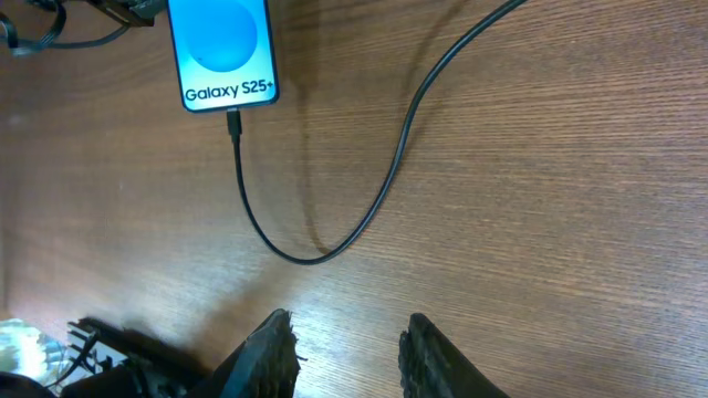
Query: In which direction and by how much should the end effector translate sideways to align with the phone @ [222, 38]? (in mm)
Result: That's 96 mm left.
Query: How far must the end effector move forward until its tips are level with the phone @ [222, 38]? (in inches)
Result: 8.5 in ahead.
